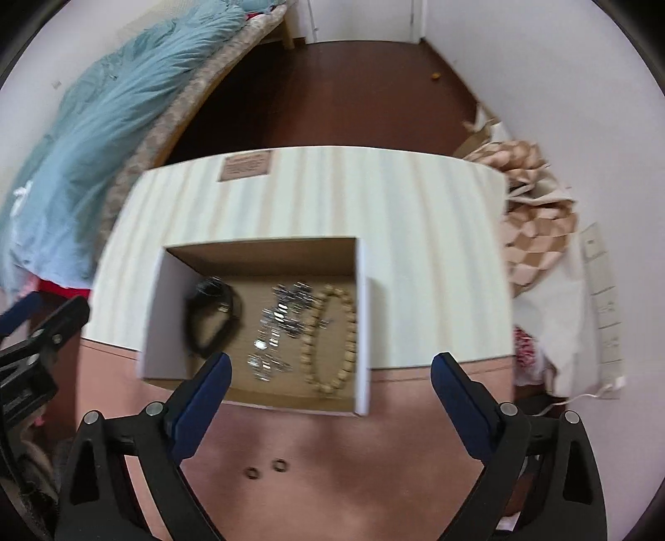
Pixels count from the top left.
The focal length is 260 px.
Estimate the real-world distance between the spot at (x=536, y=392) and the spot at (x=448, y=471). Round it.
approx 24 inches
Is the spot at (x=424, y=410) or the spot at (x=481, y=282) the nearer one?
the spot at (x=424, y=410)
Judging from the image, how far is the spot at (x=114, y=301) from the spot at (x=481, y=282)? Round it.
About 18 inches apart.
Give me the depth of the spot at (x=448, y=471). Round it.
About 7 inches.
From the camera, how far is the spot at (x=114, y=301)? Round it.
About 10 inches from the camera.
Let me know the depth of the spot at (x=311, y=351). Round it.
9 inches.
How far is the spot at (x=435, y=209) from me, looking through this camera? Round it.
The spot at (x=435, y=209) sits about 10 inches away.
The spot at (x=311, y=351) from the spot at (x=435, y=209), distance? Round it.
8 inches or so.
